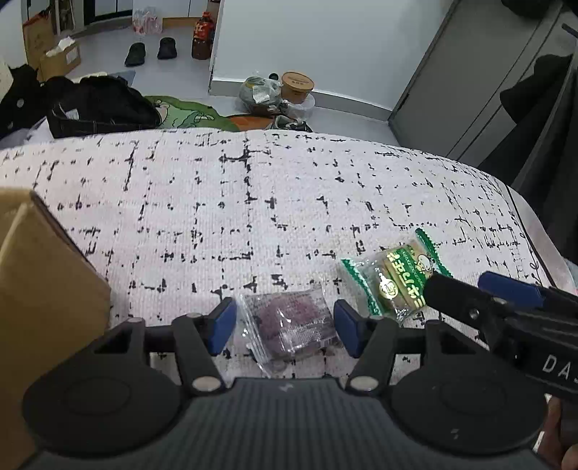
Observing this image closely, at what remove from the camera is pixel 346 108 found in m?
1.205

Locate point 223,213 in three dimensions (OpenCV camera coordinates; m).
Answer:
(-0.045, -0.020, 0.191)

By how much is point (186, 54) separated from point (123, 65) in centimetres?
38.3

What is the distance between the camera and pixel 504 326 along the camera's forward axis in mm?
71

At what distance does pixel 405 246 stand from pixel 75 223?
0.815 ft

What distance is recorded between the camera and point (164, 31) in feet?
4.569

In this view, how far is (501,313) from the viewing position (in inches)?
3.06

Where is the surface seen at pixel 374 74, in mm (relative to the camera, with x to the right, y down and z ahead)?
(421, -788, 1050)

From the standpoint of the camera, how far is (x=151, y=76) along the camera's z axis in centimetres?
104.5

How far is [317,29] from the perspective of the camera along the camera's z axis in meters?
0.846

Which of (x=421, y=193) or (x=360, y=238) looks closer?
(x=360, y=238)

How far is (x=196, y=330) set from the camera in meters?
0.087

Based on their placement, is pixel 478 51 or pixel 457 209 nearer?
pixel 457 209

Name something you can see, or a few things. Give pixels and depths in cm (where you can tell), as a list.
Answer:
- green-and-white wrapped biscuit [395, 278]: 16.8 cm
- lidded tub [296, 85]: 94.0 cm
- purple snack [290, 325]: 13.6 cm
- black bag [97, 109]: 59.9 cm
- cardboard box [39, 289]
- white black-flecked cloth [253, 203]: 19.8 cm

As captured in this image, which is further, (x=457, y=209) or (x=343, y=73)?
(x=343, y=73)

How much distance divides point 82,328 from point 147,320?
0.053m

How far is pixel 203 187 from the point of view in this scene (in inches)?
7.79

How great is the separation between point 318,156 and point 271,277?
12.5 centimetres
